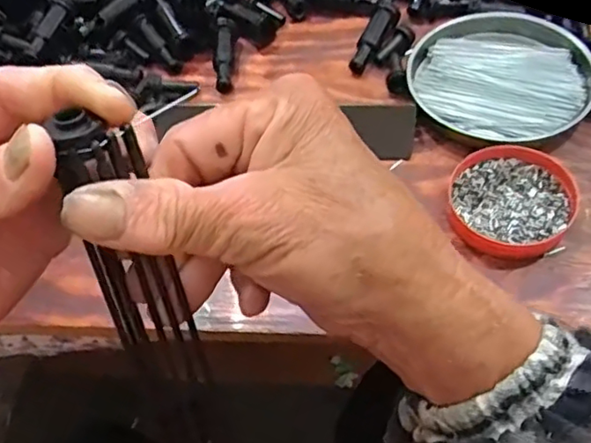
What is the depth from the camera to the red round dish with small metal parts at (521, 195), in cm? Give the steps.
Edge pixels: (447, 202), (579, 202)
Actual span across the line of sight ≈ 8.7 cm
Apparent span = 579 - 447 = 132 px
Focal length ≈ 600 px
Depth = focal length · actual span / apparent span = 600 · 8.7 / 132 = 39.5 cm
